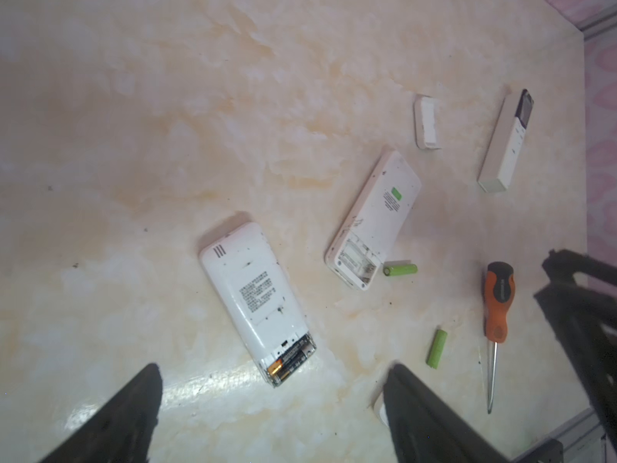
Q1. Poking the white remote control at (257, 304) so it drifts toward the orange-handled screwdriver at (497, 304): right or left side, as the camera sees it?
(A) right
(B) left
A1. B

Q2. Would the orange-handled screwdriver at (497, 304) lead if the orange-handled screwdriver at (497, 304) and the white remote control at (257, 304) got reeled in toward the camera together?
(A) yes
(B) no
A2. B

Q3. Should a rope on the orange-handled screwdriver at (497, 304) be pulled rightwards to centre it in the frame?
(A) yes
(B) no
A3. B

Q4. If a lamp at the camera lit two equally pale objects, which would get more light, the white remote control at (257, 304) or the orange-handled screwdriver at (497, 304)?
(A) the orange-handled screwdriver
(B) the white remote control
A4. B

